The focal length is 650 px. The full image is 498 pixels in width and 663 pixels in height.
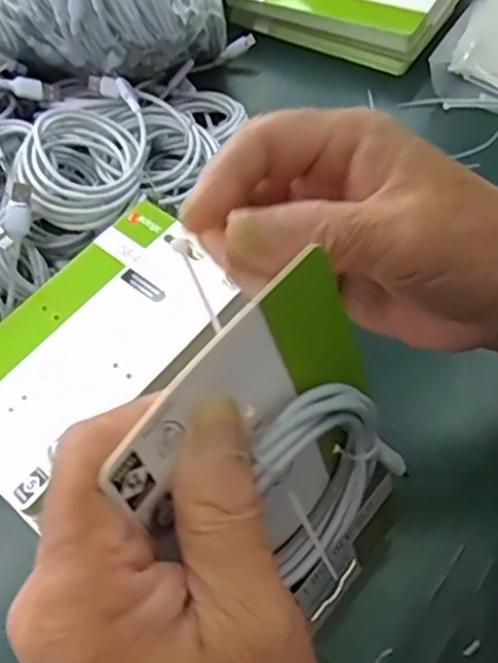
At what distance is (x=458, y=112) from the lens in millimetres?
498

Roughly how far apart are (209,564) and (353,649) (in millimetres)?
186

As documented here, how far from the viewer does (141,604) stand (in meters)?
0.161

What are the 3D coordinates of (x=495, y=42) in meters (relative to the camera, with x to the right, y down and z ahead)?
(0.193, -0.227, 0.497)

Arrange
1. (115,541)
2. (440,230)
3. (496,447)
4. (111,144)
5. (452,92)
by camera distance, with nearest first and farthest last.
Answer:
(115,541), (440,230), (496,447), (111,144), (452,92)

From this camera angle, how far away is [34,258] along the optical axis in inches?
17.28

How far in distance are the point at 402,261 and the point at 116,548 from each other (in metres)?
0.125

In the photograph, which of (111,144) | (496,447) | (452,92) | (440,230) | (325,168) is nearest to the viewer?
(440,230)

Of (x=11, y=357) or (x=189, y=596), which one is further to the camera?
(x=11, y=357)

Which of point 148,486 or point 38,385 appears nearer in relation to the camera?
point 148,486

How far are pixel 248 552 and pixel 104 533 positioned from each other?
38mm

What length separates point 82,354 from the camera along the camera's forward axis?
0.369 meters

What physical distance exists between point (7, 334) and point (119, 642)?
0.271 metres

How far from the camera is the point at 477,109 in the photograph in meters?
0.496

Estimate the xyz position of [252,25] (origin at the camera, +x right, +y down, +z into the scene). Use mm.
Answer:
(3, -278, 583)

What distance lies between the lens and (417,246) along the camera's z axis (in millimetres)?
213

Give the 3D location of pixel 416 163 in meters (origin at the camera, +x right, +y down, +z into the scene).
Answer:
(0.060, -0.061, 0.231)

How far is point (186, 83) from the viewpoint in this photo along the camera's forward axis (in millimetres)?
542

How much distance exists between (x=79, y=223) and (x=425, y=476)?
27.0cm

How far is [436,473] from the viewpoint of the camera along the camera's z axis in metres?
0.361

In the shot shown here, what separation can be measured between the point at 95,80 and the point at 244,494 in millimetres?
413

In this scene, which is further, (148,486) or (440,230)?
(440,230)

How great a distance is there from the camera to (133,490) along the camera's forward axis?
17.7 cm
